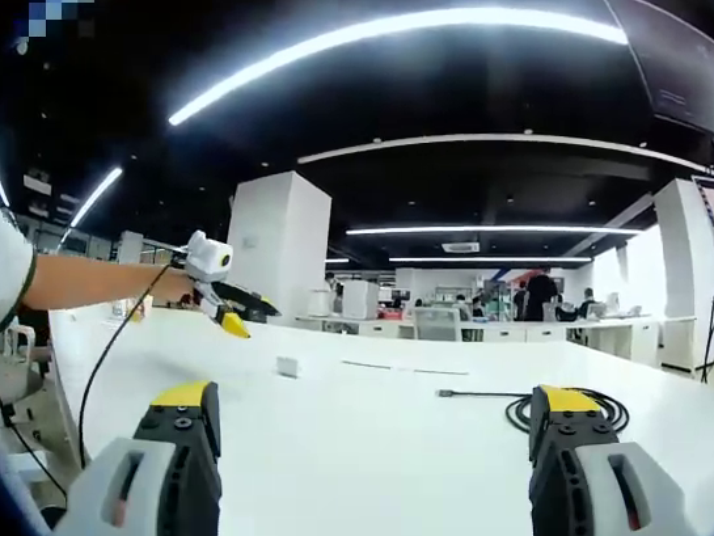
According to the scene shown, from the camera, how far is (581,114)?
6.151ft

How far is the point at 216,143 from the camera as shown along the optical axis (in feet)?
9.859

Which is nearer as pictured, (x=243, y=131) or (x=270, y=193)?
(x=243, y=131)

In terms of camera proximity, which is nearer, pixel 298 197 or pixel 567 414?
pixel 567 414

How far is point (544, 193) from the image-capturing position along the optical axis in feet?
11.489

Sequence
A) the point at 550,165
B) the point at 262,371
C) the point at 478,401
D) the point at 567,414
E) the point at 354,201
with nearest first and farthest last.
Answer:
the point at 567,414
the point at 478,401
the point at 262,371
the point at 550,165
the point at 354,201

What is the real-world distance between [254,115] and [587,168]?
429.9cm

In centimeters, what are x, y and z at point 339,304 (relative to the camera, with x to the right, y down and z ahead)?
(-20.4, 43.7, 328.5)

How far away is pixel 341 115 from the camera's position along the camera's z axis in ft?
8.745

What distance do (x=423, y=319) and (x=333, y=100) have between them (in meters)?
2.299

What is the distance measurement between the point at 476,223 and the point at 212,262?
5.203 meters

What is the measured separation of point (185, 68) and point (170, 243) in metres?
4.776

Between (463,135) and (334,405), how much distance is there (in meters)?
3.080

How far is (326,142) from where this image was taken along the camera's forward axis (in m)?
3.105

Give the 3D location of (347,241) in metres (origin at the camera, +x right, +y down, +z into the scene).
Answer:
(-0.183, -0.523, 5.514)

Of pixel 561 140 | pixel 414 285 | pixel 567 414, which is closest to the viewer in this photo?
pixel 567 414

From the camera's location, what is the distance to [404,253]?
5.387 metres

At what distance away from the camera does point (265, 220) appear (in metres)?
3.468

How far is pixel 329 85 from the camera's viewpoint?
2.240m

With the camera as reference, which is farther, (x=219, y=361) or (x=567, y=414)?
(x=219, y=361)

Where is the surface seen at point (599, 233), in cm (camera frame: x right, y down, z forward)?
(514.7, -75.1, 418.8)

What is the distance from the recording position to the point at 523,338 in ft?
7.005

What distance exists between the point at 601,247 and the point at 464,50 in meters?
5.459
